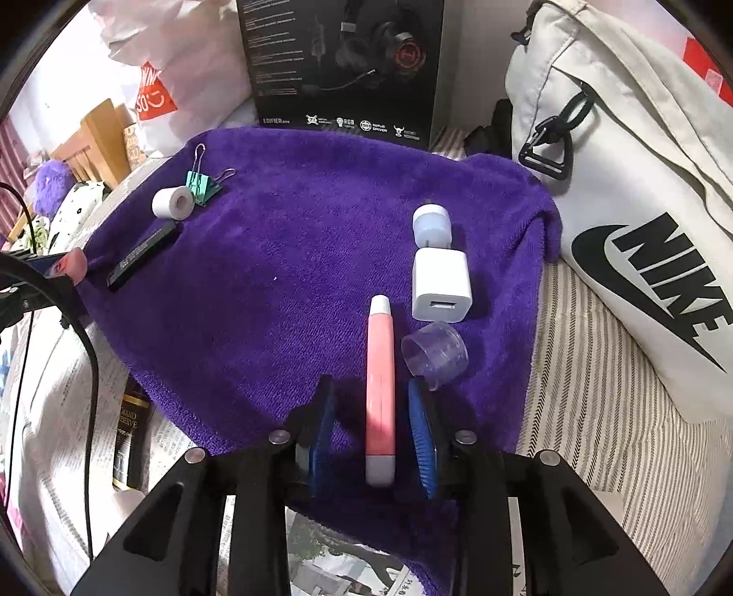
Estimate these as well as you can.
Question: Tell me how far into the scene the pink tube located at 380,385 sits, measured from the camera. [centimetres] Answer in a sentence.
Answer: Along the camera's viewing axis, the pink tube located at 380,385 is 11.4 centimeters out.

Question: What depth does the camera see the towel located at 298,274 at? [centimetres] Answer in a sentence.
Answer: The z-distance from the camera to the towel located at 298,274 is 16.1 centimeters.

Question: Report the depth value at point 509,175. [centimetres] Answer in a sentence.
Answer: Seen from the camera, point 509,175 lies at a depth of 15.4 centimeters.

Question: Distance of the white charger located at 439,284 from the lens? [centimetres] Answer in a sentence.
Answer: From where the picture was taken, the white charger located at 439,284 is about 12.5 centimeters away.

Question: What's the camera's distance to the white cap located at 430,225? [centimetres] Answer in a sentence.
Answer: From where the picture was taken, the white cap located at 430,225 is about 15.2 centimeters away.

